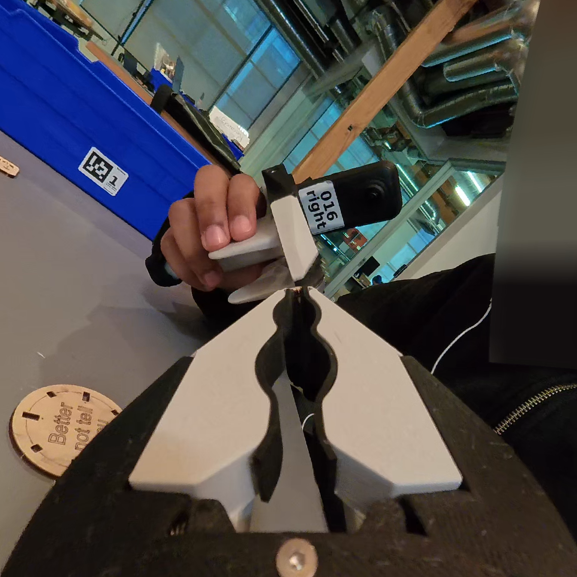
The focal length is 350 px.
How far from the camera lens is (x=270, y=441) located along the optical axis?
0.070 meters

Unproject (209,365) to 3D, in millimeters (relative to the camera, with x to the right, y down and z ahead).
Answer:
(-21, 21, 91)

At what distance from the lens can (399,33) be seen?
3.746 meters

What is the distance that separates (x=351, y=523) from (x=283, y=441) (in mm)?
84

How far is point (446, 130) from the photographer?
13.843 ft

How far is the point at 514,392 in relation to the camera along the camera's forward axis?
244 mm

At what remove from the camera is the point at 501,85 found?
9.820 feet

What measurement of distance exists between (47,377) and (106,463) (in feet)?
0.453

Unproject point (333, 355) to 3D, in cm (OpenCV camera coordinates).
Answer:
(1.3, 2.0, 9.4)

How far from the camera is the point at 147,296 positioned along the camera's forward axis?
1.029 feet

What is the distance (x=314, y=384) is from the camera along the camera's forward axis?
402 mm

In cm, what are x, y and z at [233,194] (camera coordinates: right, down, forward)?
(-3.4, -5.6, 22.4)

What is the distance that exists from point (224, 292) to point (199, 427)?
22.3cm

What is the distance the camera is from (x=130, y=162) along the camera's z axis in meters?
0.389

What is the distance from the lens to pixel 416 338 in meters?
0.358
